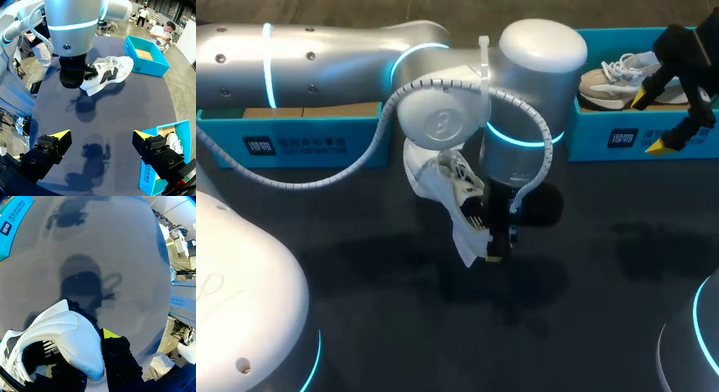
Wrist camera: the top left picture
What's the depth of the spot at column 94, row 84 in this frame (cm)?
34.6 centimetres

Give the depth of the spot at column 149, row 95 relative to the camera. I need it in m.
0.493 metres

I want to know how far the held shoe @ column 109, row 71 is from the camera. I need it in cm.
33.9 centimetres

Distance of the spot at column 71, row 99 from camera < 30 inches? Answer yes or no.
yes

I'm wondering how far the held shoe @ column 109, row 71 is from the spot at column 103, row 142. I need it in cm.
32.6 centimetres

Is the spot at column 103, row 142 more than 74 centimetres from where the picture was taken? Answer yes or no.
no

